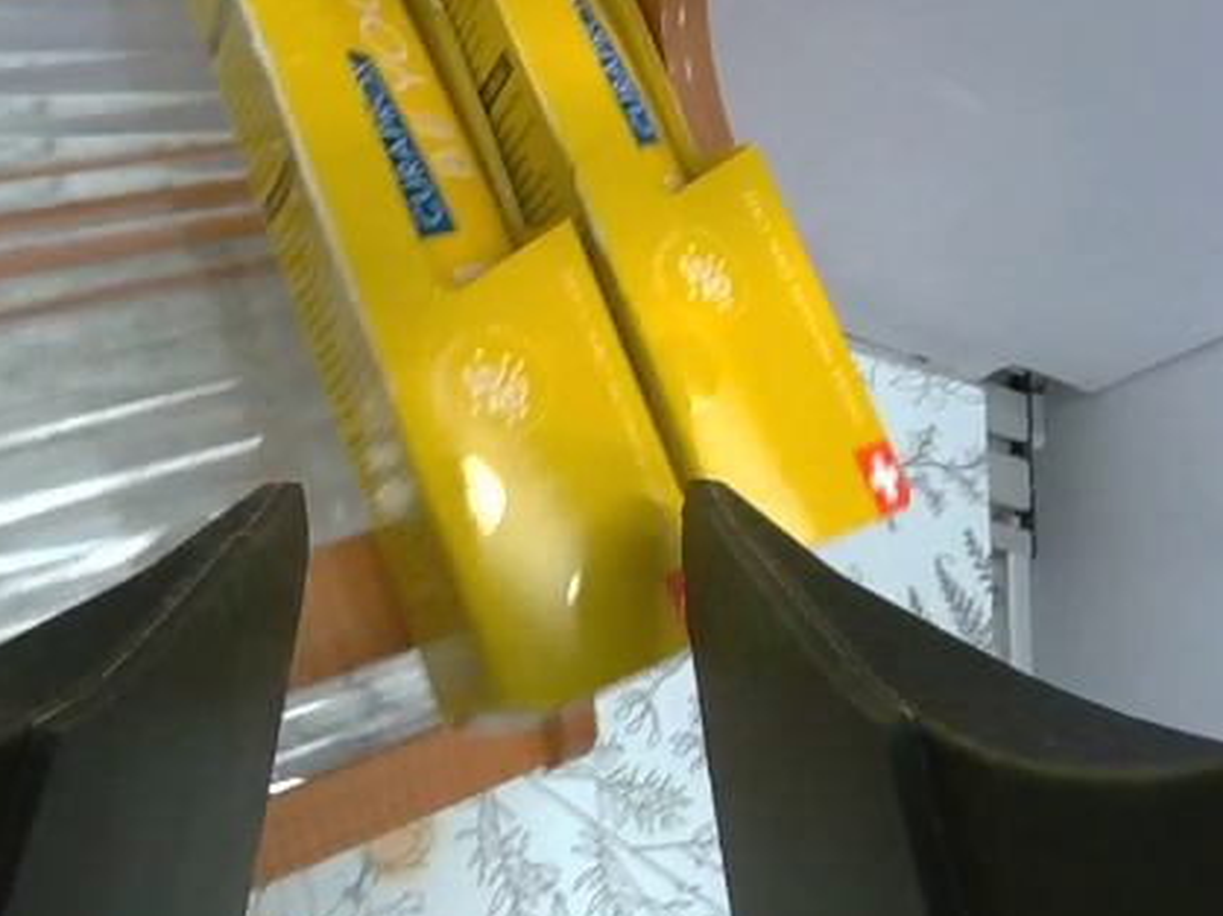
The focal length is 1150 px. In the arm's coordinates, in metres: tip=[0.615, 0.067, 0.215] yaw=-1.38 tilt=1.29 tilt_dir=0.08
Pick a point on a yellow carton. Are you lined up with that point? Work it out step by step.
Yellow carton: pixel (504, 443)
Spot straight below the gripper: (490, 508)
Gap right in the image ≈ 0.002 m
Gap up in the image ≈ 0.009 m
Image right, in the arm's axes = (cos(yaw), sin(yaw)) = (cos(-1.38), sin(-1.38)) = (0.190, -0.982)
Image up, in the arm's axes = (-sin(yaw), cos(yaw)) = (0.982, 0.190)
Move = gap right × image right + gap up × image up = 0.002 × (0.190, -0.982) + 0.009 × (0.982, 0.190) = (0.009, 0.000) m
Goal = tip + move = (0.615, 0.067) + (0.009, 0.000) = (0.624, 0.067) m
Distance to move = √(0.009² + 0.000²) = 0.009 m
Lined up (within 0.02 m)? 0.009 < 0.02, so yes
